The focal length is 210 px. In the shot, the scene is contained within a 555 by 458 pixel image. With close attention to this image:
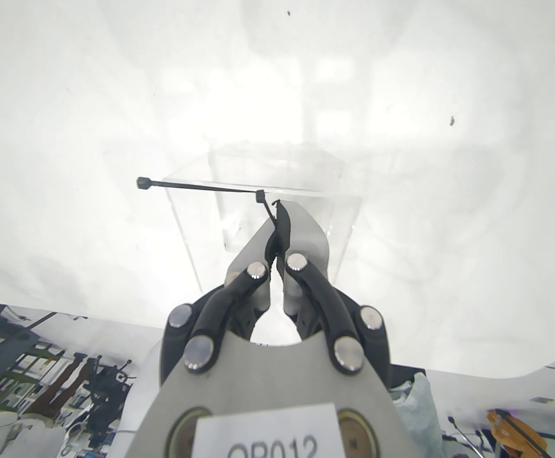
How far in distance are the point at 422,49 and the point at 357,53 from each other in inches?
1.04

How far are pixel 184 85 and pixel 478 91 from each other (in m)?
0.144

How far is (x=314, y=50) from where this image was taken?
0.089m

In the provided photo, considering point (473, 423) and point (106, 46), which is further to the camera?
point (473, 423)

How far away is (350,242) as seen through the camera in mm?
150

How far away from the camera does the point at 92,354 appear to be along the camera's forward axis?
3164 mm

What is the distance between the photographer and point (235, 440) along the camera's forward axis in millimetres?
42

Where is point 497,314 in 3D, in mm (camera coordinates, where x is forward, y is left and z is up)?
(173, -192, -86)

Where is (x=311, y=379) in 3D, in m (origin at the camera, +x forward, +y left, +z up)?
(0.053, -0.009, -0.045)

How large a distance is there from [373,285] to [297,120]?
152 mm

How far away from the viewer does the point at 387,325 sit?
0.207 m

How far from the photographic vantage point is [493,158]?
10.4cm

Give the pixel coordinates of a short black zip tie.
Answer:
(261,196)

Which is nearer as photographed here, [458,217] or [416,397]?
[458,217]

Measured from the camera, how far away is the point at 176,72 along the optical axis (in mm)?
101

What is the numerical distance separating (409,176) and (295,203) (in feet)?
0.226

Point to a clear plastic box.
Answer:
(211,223)

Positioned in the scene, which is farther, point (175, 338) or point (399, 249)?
point (399, 249)

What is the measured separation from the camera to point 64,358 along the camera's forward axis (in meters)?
3.080
